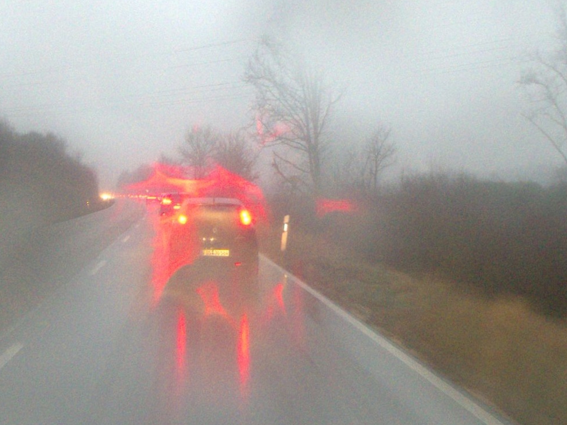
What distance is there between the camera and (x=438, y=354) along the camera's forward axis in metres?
9.50

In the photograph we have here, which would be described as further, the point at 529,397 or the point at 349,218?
the point at 349,218

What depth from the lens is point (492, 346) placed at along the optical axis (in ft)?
30.4

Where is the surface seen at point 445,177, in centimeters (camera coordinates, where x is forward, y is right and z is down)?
(2520, 429, -88)

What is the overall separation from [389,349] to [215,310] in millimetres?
6781

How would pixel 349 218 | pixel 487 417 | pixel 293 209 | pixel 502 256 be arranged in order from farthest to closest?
pixel 349 218 → pixel 293 209 → pixel 502 256 → pixel 487 417

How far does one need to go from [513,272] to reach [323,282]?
3.41 m

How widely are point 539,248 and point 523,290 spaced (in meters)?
0.91

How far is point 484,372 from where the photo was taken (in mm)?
8604

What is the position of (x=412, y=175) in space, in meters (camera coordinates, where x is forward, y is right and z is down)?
(27.06, 3.70, -1.02)

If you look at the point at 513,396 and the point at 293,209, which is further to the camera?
the point at 293,209

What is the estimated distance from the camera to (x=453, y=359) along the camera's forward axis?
29.9 feet

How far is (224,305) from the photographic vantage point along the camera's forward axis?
52.9 ft

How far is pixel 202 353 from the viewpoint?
16107mm

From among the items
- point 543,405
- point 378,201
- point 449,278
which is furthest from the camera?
point 378,201

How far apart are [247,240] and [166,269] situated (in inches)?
58.2

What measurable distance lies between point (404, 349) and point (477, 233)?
12325mm

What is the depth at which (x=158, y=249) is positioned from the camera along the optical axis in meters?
16.1

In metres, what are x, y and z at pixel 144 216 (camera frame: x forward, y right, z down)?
(43.48, -6.54, 0.19)

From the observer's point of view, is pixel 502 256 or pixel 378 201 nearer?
pixel 502 256

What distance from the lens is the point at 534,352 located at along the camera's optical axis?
28.8ft

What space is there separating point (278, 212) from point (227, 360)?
9725 mm

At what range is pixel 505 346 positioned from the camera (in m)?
8.88
